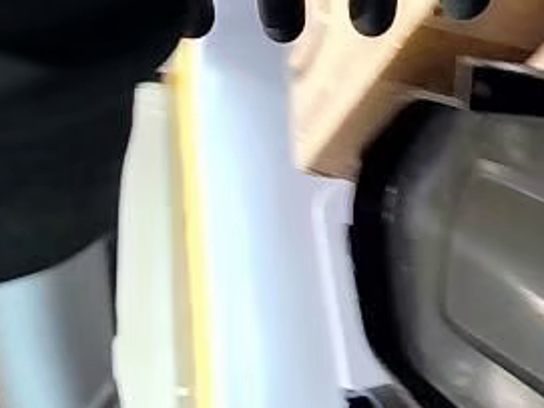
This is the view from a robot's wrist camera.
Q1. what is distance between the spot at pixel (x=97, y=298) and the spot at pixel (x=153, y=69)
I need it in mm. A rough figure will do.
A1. It comes to 24 millimetres.

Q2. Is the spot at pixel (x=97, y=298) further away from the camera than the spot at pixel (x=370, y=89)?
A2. No

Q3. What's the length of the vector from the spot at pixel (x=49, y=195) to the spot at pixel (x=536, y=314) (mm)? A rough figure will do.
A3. About 160 millimetres, straight-line.

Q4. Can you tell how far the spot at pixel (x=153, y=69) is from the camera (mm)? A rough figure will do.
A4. I'd say 58 millimetres.

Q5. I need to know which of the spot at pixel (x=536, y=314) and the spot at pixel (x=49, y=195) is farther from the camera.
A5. The spot at pixel (x=536, y=314) sits farther back.

